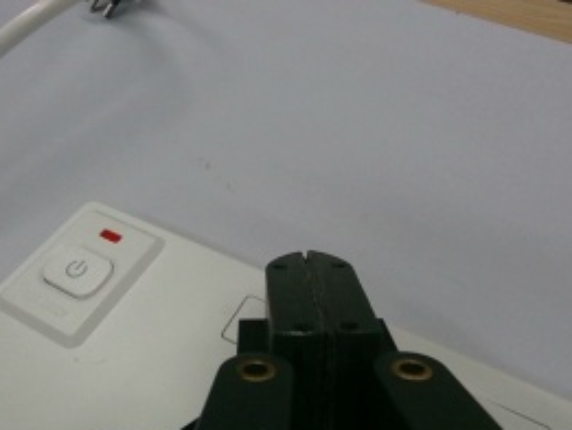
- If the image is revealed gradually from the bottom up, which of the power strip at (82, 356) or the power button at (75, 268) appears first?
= the power strip
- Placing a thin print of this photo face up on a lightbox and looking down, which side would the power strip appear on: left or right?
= left
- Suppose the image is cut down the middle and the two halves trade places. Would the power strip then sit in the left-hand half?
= no
